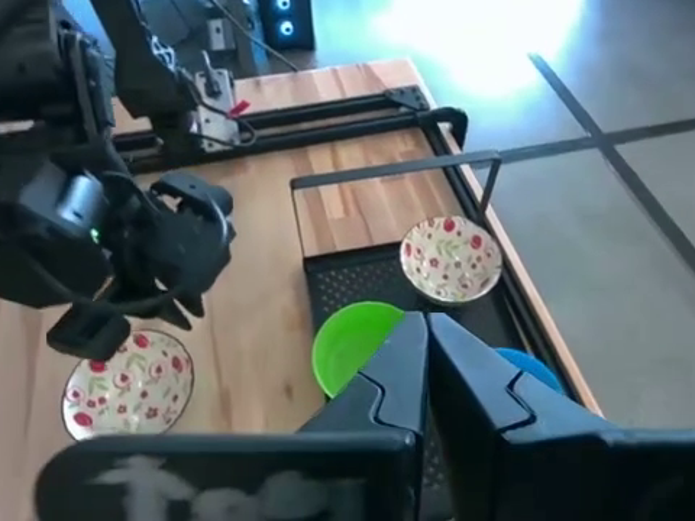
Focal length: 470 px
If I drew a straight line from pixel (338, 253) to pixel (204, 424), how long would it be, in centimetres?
24.7 cm.
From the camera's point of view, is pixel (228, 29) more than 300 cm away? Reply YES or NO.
NO.
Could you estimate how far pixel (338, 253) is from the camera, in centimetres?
60.7 cm.
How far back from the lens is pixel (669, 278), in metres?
1.535 m.
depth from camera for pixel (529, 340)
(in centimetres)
52.8 cm.
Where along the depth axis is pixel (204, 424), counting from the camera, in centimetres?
50.0 cm.
